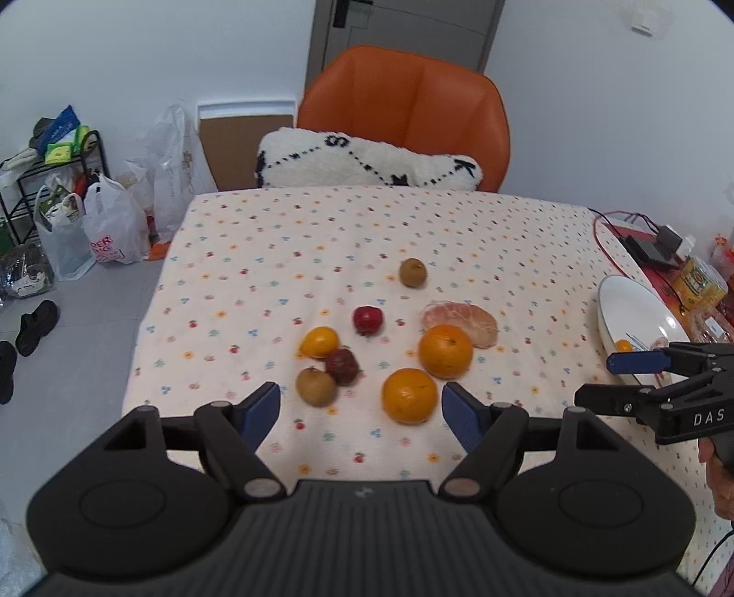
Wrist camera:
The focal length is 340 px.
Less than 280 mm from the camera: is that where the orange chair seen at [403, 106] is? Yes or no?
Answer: no
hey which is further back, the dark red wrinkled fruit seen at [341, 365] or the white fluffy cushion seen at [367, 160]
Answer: The white fluffy cushion is deeper.
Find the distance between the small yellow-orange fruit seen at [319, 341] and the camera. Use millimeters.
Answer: Roughly 246 mm from the viewpoint.
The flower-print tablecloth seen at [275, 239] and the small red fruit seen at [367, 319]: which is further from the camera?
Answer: Probably the flower-print tablecloth.
